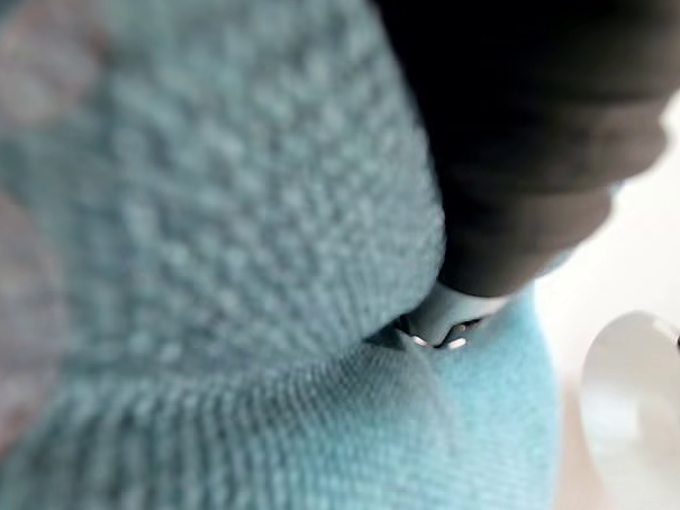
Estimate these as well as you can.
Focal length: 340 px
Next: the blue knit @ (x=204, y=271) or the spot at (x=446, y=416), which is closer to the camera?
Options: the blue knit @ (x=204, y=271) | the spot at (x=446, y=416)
the blue knit @ (x=204, y=271)
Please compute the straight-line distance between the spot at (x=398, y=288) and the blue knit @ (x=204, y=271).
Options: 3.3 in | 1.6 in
1.6 in
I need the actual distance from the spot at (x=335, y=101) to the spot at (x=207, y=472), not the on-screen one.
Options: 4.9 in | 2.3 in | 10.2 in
2.3 in
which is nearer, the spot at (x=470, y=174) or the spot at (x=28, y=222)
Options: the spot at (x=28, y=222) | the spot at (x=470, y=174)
the spot at (x=28, y=222)
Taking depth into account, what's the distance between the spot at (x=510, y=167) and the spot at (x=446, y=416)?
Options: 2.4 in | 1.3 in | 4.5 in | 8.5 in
2.4 in
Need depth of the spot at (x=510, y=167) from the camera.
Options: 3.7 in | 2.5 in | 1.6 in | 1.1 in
2.5 in
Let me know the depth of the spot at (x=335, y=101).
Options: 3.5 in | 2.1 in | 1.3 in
2.1 in
